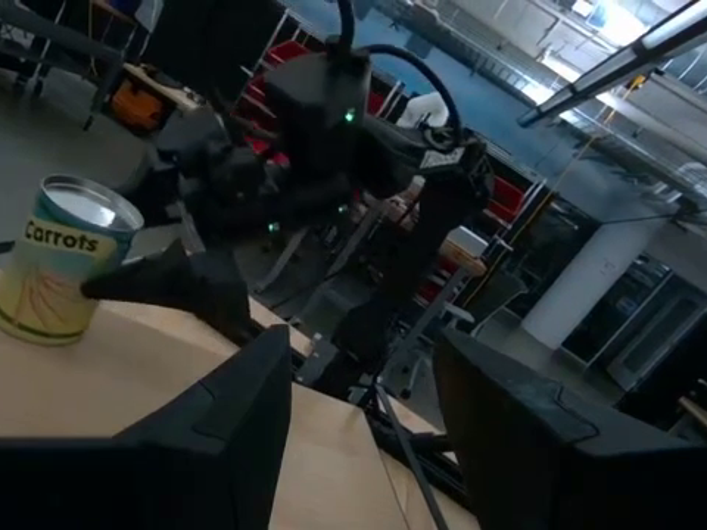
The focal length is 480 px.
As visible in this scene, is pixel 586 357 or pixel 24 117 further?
pixel 586 357

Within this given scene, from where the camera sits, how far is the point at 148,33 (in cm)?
354.6

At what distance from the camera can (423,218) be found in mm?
647

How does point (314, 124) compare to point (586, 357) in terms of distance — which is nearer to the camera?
point (314, 124)

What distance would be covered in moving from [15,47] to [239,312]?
4.21 m

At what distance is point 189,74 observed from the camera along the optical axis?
374.5 centimetres

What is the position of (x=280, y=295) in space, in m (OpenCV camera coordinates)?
(-0.530, 0.218, 3.417)

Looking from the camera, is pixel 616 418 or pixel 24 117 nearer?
pixel 616 418

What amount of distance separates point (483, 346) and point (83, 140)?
443.7 cm

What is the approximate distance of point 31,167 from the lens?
2864 mm

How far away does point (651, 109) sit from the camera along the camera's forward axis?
3848mm

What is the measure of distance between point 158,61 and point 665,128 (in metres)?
3.97

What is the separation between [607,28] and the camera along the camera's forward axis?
348.4 centimetres

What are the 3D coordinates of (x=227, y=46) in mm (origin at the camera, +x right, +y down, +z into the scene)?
(-1062, -1839, 3952)

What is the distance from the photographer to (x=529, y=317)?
4.95m

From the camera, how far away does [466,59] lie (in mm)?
4708

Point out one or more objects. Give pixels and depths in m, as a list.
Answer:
- single can (59, 280): 0.303 m

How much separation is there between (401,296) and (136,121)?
174.96 inches
